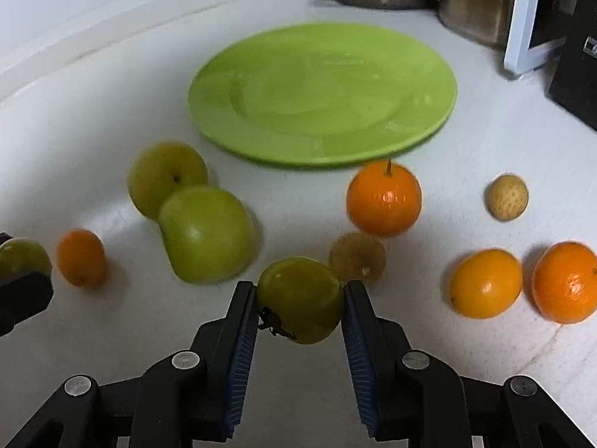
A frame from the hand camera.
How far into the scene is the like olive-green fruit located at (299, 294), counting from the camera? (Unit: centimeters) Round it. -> 11 centimeters
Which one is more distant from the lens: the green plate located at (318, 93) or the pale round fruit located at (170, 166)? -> The green plate
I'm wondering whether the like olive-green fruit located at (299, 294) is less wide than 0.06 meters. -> Yes
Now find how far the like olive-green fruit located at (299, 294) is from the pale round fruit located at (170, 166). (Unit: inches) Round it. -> 5 inches
